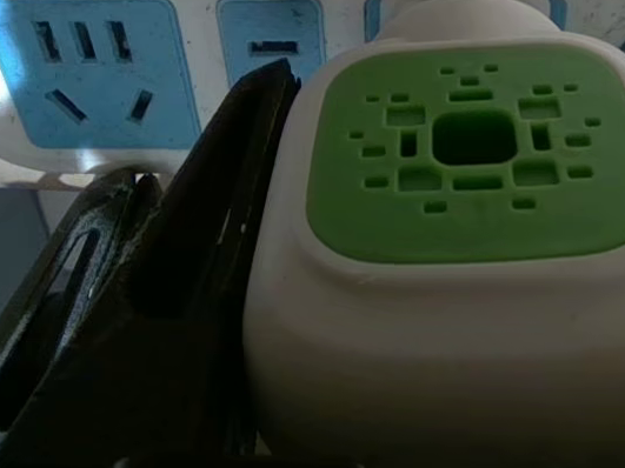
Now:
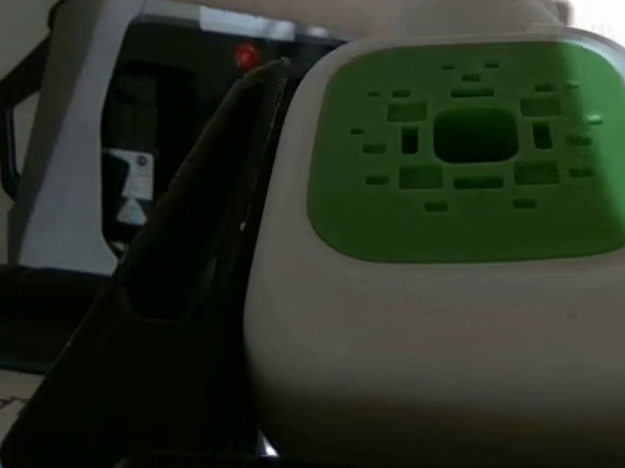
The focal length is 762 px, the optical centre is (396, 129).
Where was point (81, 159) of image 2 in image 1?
hidden
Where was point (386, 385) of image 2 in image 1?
moved
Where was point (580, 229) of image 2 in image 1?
on the gripper
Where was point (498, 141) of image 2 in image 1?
on the gripper
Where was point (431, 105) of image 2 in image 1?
on the gripper
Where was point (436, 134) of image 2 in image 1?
on the gripper
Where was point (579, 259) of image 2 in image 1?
on the gripper
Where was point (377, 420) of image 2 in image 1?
on the gripper
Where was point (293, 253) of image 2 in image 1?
on the gripper
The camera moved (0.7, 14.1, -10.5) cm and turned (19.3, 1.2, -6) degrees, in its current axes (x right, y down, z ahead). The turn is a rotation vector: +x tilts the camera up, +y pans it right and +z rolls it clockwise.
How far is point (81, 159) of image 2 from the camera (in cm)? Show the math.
In image 1: hidden, so can't triangulate
Depth ≈ 96.7 cm
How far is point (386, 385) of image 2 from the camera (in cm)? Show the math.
In image 1: it moved, so can't triangulate
Depth ≈ 6.7 cm
